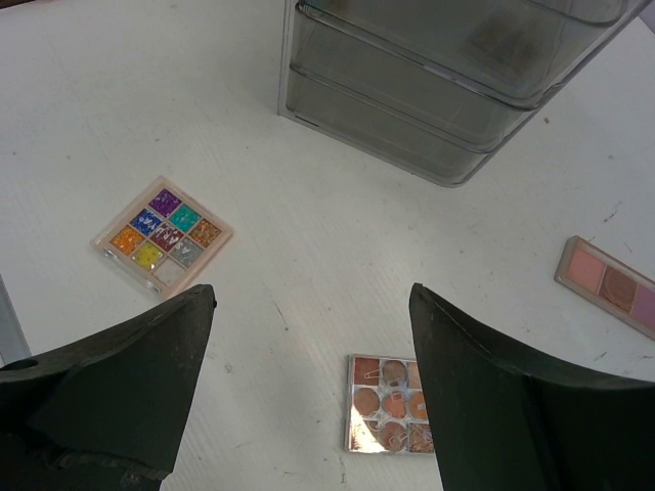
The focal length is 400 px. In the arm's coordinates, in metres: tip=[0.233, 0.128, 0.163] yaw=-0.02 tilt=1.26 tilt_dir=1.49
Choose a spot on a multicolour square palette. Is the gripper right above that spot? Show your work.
Multicolour square palette: at (164, 233)
Where the gripper would land: (280, 349)
Error right in the image ≈ -0.090 m
Error up in the image ≈ 0.079 m
Image right, in the arm's axes = (cos(yaw), sin(yaw)) = (cos(-0.02), sin(-0.02)) = (1.000, -0.020)
Image up, in the arm's axes = (-sin(yaw), cos(yaw)) = (0.020, 1.000)
Move = error right × image right + error up × image up = -0.090 × (1.000, -0.020) + 0.079 × (0.020, 1.000) = (-0.088, 0.081) m
Goal = tip + move = (0.233, 0.128) + (-0.088, 0.081) = (0.145, 0.209) m
Distance to move = √((-0.088)² + 0.081²) = 0.120 m
Lined up (within 0.02 m)? 0.120 ≥ 0.02, so no
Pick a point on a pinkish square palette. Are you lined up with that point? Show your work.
Pinkish square palette: at (389, 404)
Where the gripper would land: (280, 349)
Error right in the image ≈ 0.079 m
Error up in the image ≈ -0.037 m
Image right, in the arm's axes = (cos(yaw), sin(yaw)) = (cos(-0.02), sin(-0.02)) = (1.000, -0.020)
Image up, in the arm's axes = (-sin(yaw), cos(yaw)) = (0.020, 1.000)
Move = error right × image right + error up × image up = 0.079 × (1.000, -0.020) + (-0.037) × (0.020, 1.000) = (0.078, -0.039) m
Goal = tip + move = (0.233, 0.128) + (0.078, -0.039) = (0.311, 0.089) m
Distance to move = √(0.078² + (-0.039)²) = 0.087 m
Lined up (within 0.02 m)? 0.087 ≥ 0.02, so no
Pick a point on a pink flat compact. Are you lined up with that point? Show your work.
Pink flat compact: at (614, 291)
Where the gripper would land: (280, 349)
Error right in the image ≈ 0.282 m
Error up in the image ≈ 0.055 m
Image right, in the arm's axes = (cos(yaw), sin(yaw)) = (cos(-0.02), sin(-0.02)) = (1.000, -0.020)
Image up, in the arm's axes = (-sin(yaw), cos(yaw)) = (0.020, 1.000)
Move = error right × image right + error up × image up = 0.282 × (1.000, -0.020) + 0.055 × (0.020, 1.000) = (0.283, 0.049) m
Goal = tip + move = (0.233, 0.128) + (0.283, 0.049) = (0.516, 0.177) m
Distance to move = √(0.283² + 0.049²) = 0.287 m
Lined up (within 0.02 m)? 0.287 ≥ 0.02, so no
